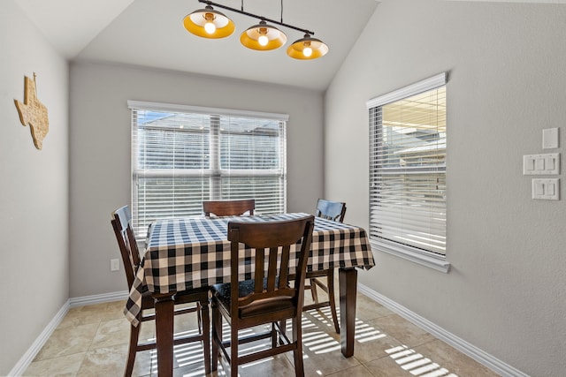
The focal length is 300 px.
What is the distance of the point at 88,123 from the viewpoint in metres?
2.88

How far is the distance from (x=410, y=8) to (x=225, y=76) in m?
1.92

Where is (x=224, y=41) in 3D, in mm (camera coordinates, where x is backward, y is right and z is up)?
(-2975, -583, 1464)

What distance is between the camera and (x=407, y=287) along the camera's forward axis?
2.62 m

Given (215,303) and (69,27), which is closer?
(215,303)

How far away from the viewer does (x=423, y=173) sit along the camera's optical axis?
250cm

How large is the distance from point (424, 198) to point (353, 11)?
6.44 ft

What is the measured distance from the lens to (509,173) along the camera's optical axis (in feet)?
6.00

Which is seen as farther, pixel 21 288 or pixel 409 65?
pixel 409 65

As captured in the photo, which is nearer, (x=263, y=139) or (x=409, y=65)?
(x=409, y=65)

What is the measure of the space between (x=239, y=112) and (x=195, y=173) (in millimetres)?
853

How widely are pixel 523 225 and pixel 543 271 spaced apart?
26cm

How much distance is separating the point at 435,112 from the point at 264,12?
1.76m

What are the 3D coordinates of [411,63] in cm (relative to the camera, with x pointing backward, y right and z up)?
(-255, 109, 107)

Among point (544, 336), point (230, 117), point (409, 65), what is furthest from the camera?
point (230, 117)

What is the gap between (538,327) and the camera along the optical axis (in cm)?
169

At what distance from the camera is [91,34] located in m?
2.61

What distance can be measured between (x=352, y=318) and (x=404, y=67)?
83.1 inches

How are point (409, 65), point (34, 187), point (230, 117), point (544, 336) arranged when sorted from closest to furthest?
point (544, 336) → point (34, 187) → point (409, 65) → point (230, 117)

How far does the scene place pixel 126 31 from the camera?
8.91 feet

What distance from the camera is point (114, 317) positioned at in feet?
8.64

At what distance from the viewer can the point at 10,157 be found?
69.2 inches

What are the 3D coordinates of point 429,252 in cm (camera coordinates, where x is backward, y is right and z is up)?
(-242, 118, -52)
